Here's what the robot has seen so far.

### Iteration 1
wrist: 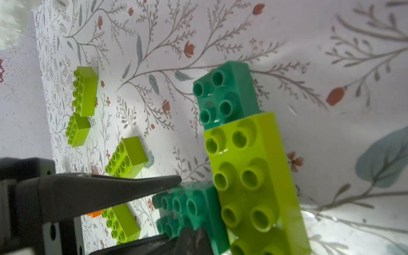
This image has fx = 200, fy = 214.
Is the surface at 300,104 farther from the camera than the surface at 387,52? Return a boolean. True
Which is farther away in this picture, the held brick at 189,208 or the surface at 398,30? The held brick at 189,208

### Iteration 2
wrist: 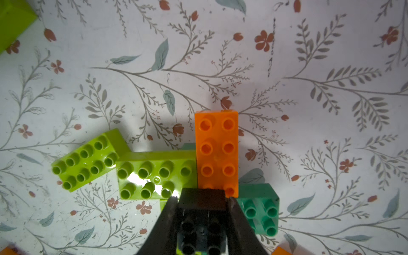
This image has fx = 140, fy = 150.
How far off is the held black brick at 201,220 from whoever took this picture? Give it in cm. Roughly 8.2 cm
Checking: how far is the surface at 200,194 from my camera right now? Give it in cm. Roughly 9.6 cm
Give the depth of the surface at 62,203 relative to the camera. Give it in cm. Roughly 16.5 cm
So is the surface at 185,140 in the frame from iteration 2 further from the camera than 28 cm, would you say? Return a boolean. False
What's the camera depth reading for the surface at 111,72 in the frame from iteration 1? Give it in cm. Roughly 24.9 cm
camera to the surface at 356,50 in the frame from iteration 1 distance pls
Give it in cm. Roughly 9.0 cm
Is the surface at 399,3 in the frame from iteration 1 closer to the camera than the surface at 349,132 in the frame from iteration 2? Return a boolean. True
